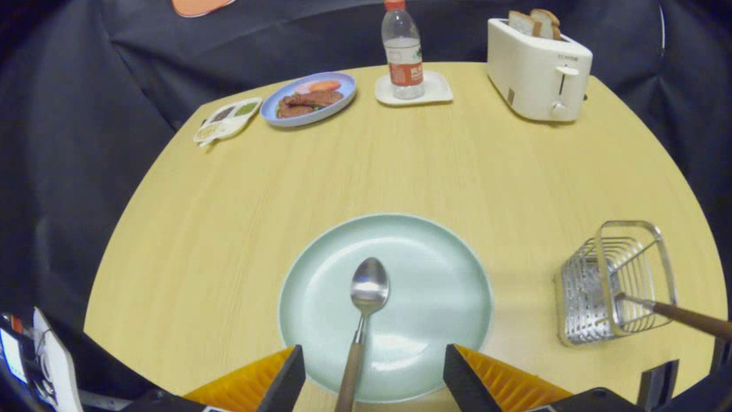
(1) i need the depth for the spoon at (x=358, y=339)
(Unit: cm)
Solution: 21.4
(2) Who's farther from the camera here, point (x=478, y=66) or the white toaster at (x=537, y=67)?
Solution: point (x=478, y=66)
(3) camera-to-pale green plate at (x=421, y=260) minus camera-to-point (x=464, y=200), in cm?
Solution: -4.4
